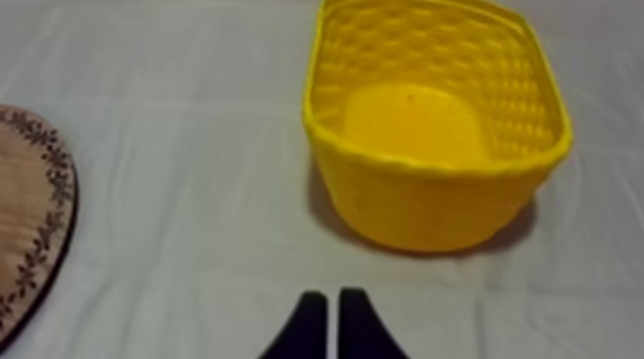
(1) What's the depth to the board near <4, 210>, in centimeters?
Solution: 39.4 centimeters
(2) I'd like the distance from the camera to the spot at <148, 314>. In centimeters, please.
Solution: 34.5 centimeters
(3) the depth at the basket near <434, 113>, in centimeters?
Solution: 48.6 centimeters
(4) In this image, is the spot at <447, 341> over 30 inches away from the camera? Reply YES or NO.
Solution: NO
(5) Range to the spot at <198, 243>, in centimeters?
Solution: 38.5 centimeters
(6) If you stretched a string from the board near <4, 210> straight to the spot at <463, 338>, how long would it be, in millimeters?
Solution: 374 millimeters
